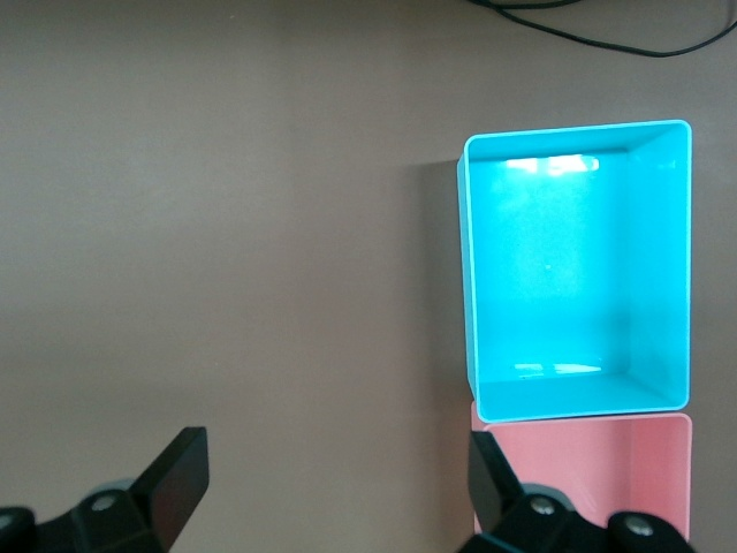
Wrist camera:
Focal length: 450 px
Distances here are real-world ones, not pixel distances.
What's the length of the vector from the point at (485, 19) to the point at (721, 351)? -> Estimated: 53.9 cm.
Pick the farther one: the point at (450, 401) or the point at (493, 474). -> The point at (450, 401) lies farther out.
What's the distance from my viewpoint to the point at (709, 476)? -> About 61.3 cm from the camera.
Give me the range from the camera to the point at (485, 19). -> Approximately 55.5 cm.
